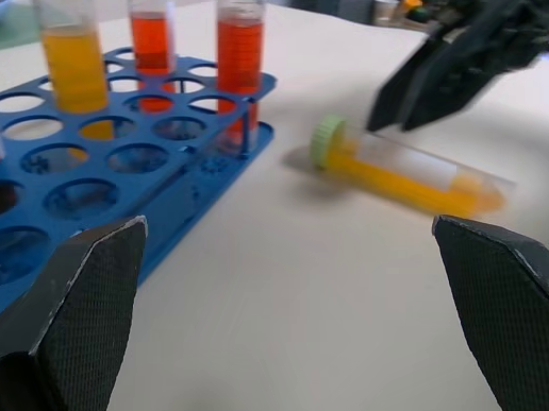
Q: How far is the spot at 233,143 from where the picture was taken?
(a) 20 inches
(b) 10 inches
(c) 6 inches
(d) 3 inches
A: b
Q: Find the depth of the spot at 542,360.
(a) 5 inches
(b) 1 inch
(c) 3 inches
(d) 10 inches
A: c
Q: How far is the spot at 113,242 from where the picture was taken?
(a) 2 inches
(b) 3 inches
A: b
Q: Measure the straight-line distance from the spot at 113,325 to the spot at 326,122.
(a) 12 inches
(b) 8 inches
A: b
Q: From the camera's point of view, is the spot at 382,183 more than 5 inches away?
(a) No
(b) Yes
A: b
Q: How far is the spot at 382,183 away from the spot at 233,143 (inches)? Roughly is fine.
A: 4 inches
Q: Need depth of the spot at 256,193 from the camera.
(a) 10 inches
(b) 2 inches
(c) 5 inches
A: a
